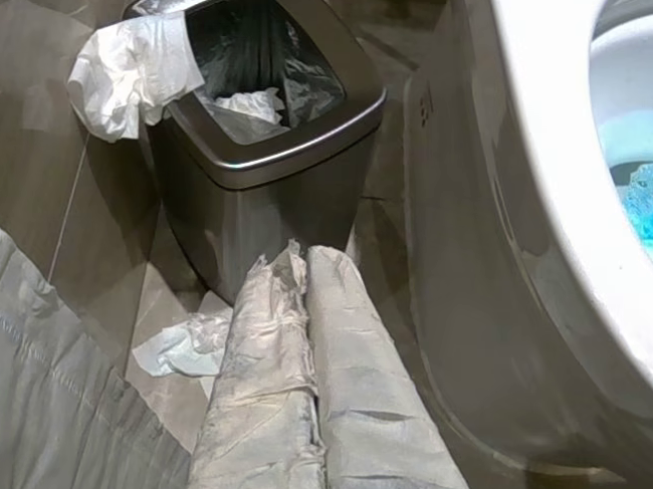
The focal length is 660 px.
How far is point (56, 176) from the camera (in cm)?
49.6
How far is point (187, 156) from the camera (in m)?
0.558
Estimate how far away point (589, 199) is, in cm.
35.4
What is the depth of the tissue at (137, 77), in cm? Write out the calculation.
True size ~ 10.4 cm
Edge pixels: (69, 98), (195, 60)
Size in the image = sqrt((195 - 69)**2 + (98 - 60)**2) = 132 px
Distance from the camera = focal length * true size / size in the image = 660 * 10.4 / 132 = 52.0 cm
